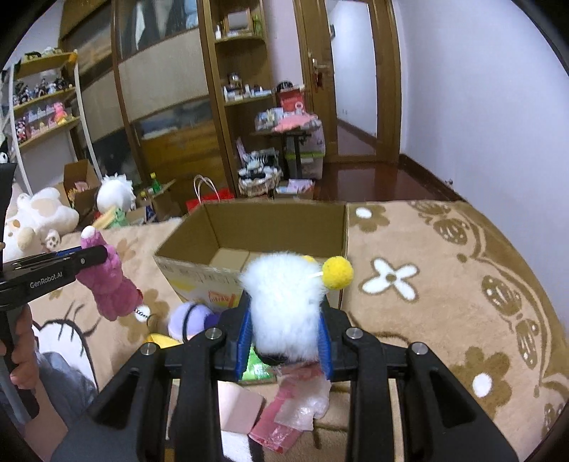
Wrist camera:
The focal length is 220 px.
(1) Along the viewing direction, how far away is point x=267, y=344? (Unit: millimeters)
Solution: Depth: 89 millimeters.
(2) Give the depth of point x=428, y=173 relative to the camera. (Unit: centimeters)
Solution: Somewhere near 152.9 centimeters.
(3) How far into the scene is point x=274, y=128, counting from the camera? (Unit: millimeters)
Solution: Around 1117 millimeters.
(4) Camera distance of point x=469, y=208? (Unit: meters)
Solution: Estimated at 0.459 meters.
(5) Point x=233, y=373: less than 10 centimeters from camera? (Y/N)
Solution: Y.
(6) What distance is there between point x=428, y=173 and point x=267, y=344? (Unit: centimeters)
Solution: It comes to 198.7 centimeters.
